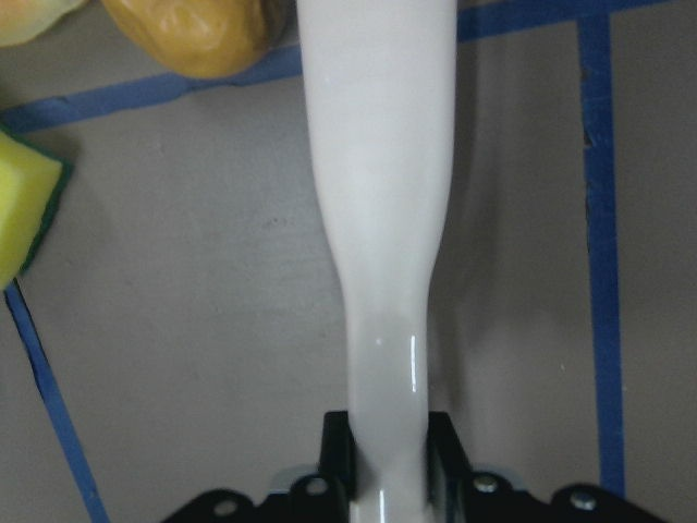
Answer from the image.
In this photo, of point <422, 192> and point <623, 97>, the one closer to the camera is point <422, 192>.
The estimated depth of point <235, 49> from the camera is 6.0 inches.
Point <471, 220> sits 7.2 inches from the camera.
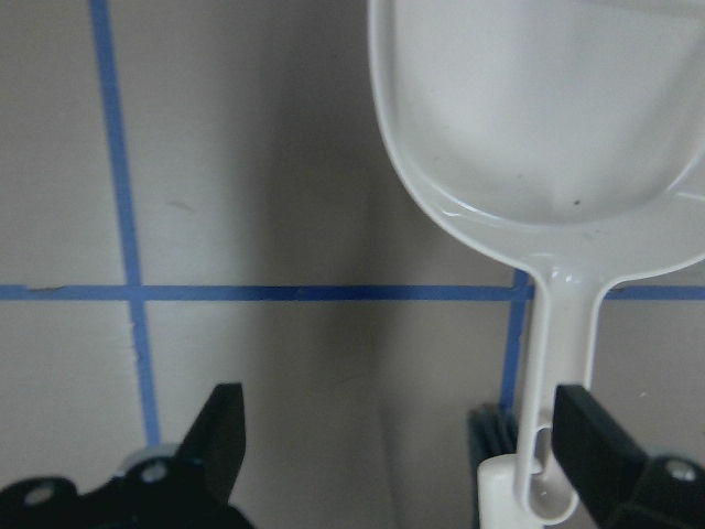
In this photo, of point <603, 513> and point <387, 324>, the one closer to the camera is point <603, 513>.
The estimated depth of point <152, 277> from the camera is 11.8 inches.
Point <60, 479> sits 3.7 inches from the camera.
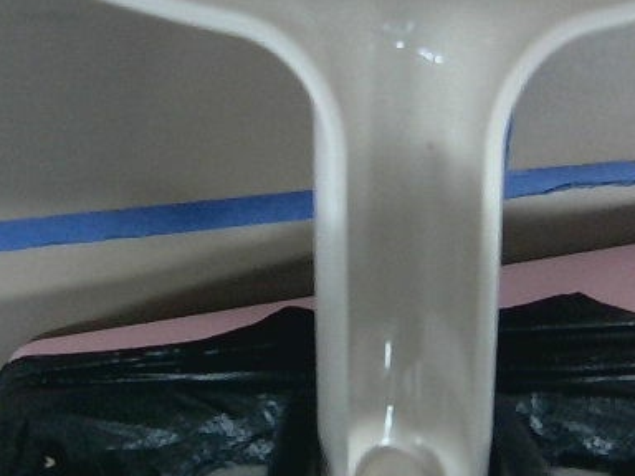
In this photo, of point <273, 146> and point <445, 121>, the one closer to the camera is point <445, 121>.
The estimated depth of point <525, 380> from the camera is 6.3 inches.
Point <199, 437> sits 6.5 inches from the camera.
